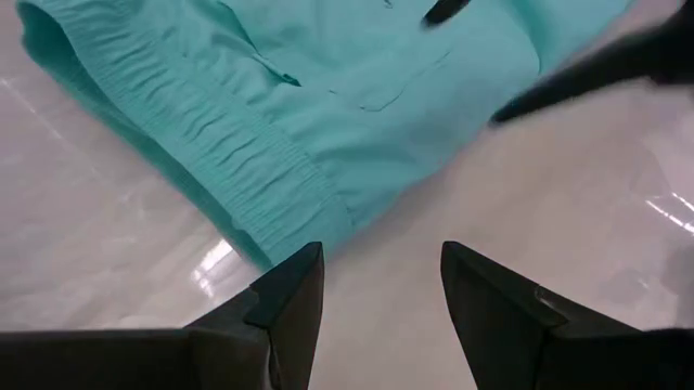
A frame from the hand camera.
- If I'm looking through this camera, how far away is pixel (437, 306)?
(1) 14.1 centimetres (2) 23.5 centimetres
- 2
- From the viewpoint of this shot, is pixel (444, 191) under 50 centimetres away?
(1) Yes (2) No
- 1
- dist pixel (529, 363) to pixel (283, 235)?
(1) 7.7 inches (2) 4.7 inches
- 2
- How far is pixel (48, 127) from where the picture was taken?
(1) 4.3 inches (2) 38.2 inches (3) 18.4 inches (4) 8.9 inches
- 4
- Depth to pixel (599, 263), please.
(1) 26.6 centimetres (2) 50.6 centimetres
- 1
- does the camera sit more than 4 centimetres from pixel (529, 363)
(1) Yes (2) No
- 1
